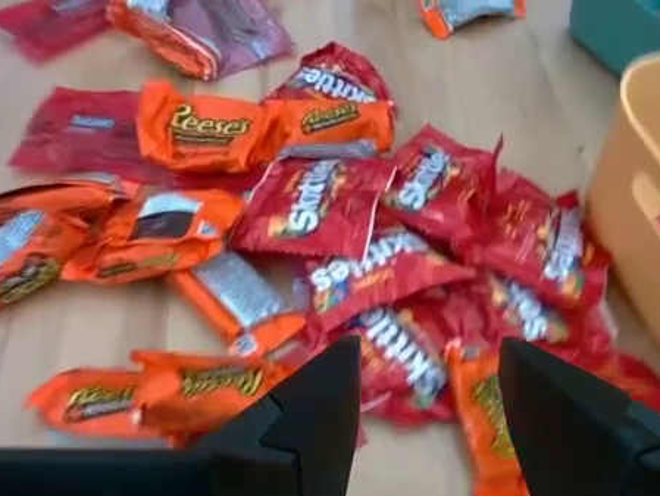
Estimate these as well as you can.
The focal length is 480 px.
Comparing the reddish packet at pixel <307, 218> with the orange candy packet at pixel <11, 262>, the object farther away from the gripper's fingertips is the orange candy packet.
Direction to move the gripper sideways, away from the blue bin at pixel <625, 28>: left.
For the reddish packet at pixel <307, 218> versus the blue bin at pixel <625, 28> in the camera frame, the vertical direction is down.
